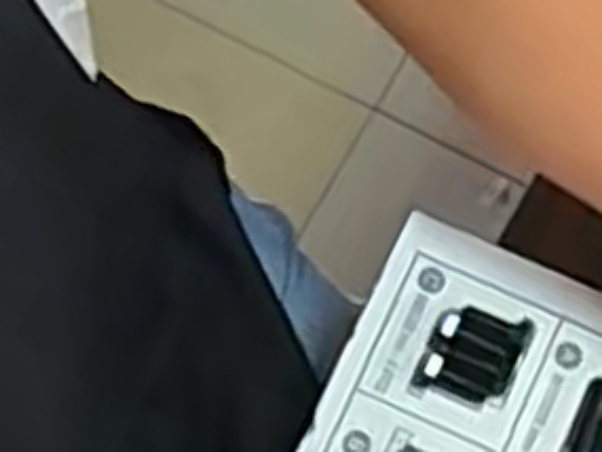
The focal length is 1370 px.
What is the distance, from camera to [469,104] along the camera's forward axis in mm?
419

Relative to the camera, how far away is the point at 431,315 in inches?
19.04

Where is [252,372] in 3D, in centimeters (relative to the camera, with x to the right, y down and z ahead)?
(-1.9, 5.7, 52.7)

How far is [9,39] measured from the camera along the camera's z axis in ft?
1.04

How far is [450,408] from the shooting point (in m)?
0.47

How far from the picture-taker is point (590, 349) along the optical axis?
0.48 metres

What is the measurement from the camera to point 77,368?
38.7 centimetres

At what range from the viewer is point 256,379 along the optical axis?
52.9cm

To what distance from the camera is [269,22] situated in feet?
4.19

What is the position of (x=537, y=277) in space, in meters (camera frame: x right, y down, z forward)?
(0.084, 0.018, 0.483)

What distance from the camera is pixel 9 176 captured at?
1.062 feet

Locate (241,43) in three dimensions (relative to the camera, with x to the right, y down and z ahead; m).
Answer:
(-0.055, -0.169, 1.289)
